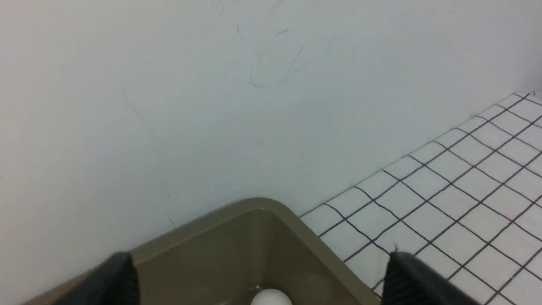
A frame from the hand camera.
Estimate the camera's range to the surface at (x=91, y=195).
About 0.350 metres

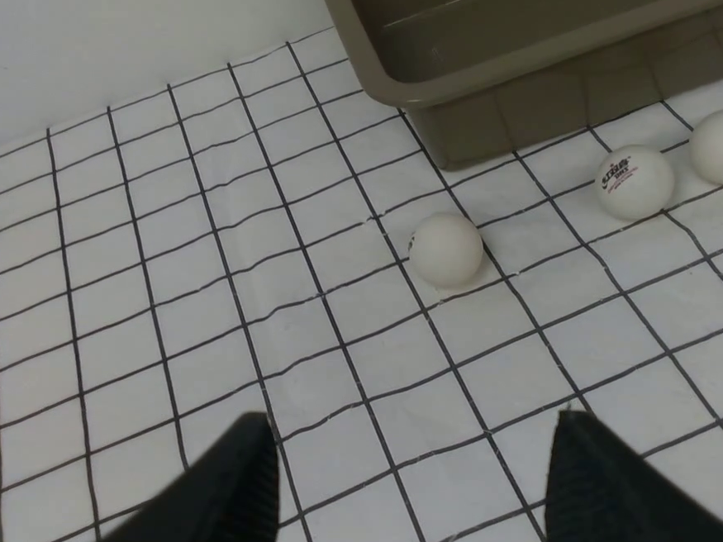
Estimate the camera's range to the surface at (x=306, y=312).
About 0.417 metres

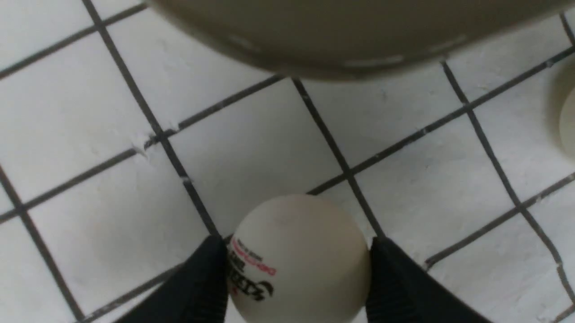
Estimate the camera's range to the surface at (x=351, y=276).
About 0.101 metres

